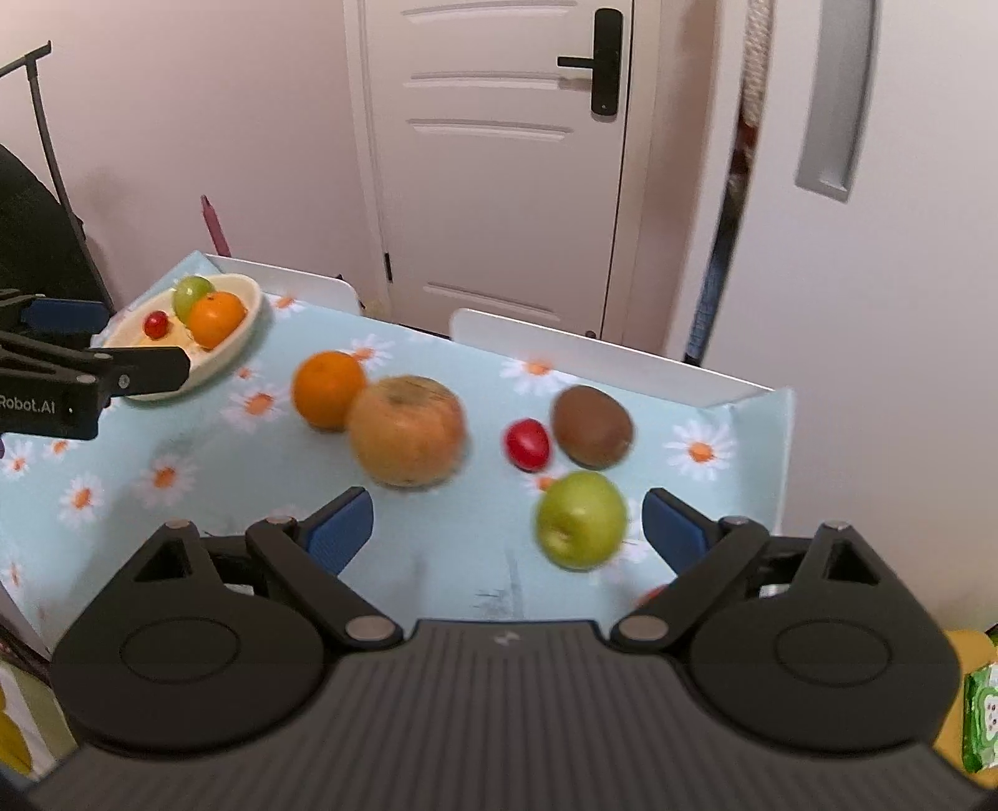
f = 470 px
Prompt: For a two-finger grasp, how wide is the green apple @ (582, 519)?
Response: 1.9 inches

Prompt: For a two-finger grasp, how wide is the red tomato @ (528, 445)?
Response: 1.2 inches

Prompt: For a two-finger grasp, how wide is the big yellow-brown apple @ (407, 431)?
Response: 2.9 inches

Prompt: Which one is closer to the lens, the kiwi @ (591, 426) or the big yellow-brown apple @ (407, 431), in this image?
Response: The big yellow-brown apple

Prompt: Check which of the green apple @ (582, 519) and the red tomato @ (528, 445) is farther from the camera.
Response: The red tomato

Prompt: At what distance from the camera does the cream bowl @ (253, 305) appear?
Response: 15.6 inches

